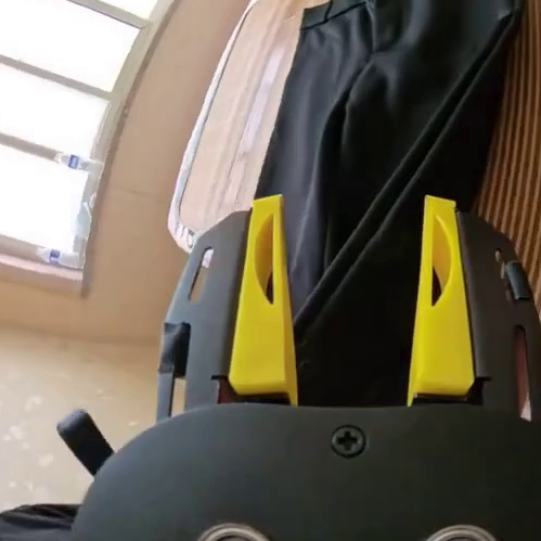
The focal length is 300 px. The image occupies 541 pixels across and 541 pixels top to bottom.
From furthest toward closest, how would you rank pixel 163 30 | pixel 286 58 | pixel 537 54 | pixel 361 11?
1. pixel 163 30
2. pixel 286 58
3. pixel 361 11
4. pixel 537 54

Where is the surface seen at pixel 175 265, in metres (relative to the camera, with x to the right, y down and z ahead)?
(-0.510, -0.017, 1.620)

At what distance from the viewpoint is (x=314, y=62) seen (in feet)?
1.359

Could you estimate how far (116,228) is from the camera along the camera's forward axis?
1.433 metres

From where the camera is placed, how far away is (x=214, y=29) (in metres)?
1.280

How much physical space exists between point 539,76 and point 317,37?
15.36 inches

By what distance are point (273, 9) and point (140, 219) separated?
112.8cm

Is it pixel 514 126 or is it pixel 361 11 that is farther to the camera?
pixel 361 11

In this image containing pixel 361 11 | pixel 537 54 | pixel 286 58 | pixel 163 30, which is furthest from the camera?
pixel 163 30

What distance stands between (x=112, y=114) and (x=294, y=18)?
115.2cm

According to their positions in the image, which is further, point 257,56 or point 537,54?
point 257,56

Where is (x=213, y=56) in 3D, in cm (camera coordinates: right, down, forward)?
(-35.9, -107.1, 133.0)

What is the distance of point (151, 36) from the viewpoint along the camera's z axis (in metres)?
1.214

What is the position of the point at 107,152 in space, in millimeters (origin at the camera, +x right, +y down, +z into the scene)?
(-804, -511, 1304)

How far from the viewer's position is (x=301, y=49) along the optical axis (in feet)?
1.486

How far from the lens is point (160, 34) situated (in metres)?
1.196

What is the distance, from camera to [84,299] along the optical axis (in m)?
1.454

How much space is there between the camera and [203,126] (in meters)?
0.976

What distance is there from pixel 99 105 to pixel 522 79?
69.89 inches

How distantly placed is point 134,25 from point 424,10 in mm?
1751

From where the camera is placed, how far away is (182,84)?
1.327 meters

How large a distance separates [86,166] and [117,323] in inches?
31.59

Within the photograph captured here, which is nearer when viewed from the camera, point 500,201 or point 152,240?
point 500,201
